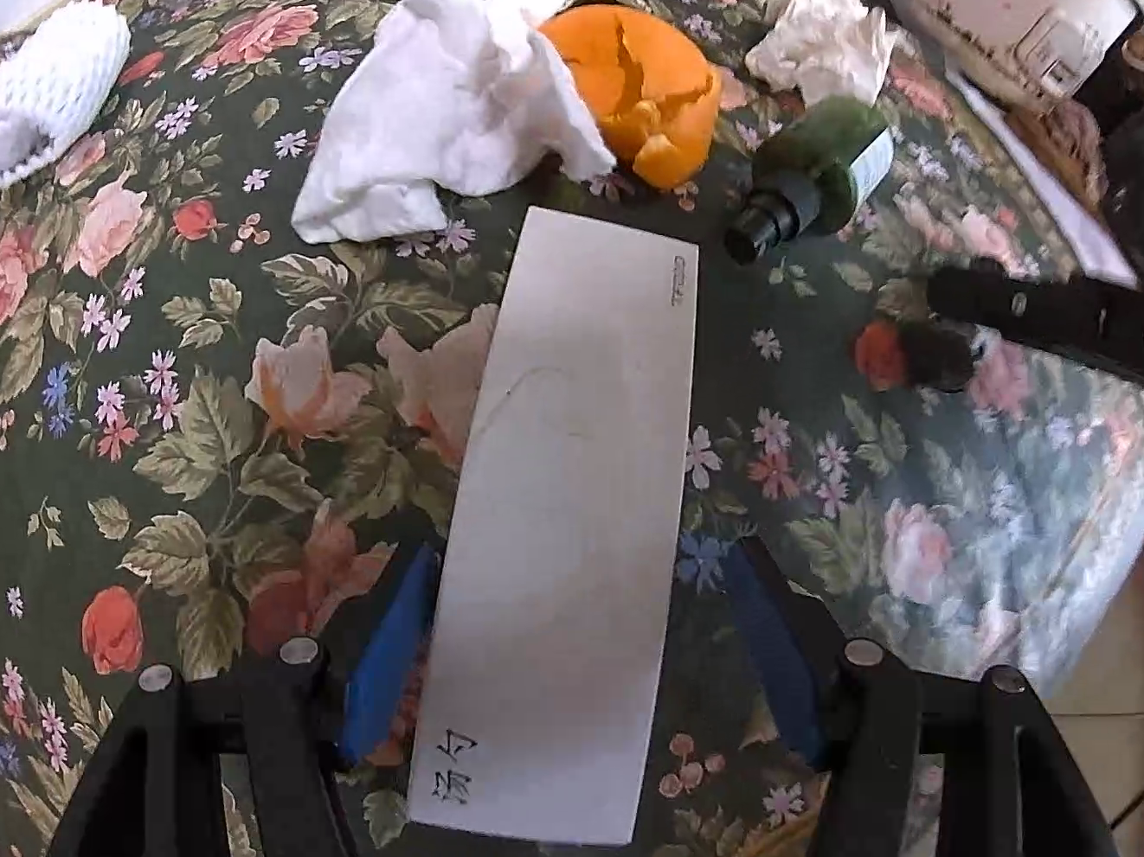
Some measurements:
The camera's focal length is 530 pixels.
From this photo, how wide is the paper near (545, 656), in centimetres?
4.7 centimetres
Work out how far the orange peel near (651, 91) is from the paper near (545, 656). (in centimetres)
14.4 centimetres
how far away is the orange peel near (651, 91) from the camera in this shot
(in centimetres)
12.9 centimetres
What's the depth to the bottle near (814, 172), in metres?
0.143 metres
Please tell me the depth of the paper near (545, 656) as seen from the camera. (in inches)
3.9 inches
